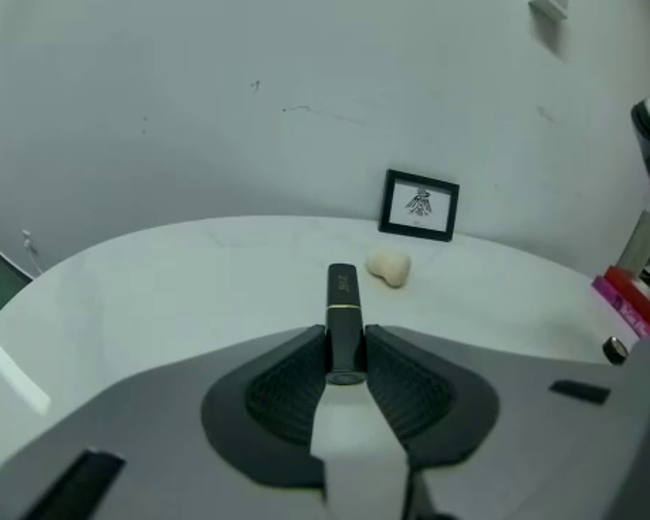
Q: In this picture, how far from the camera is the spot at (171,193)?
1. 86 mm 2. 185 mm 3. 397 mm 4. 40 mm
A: 3
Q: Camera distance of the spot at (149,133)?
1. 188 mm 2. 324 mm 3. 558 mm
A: 2
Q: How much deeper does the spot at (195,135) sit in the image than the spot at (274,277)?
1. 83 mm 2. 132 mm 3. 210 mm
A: 1
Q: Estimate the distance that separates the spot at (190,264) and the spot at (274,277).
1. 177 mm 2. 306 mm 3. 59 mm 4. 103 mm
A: 4
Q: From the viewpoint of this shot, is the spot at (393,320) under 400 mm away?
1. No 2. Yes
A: 2
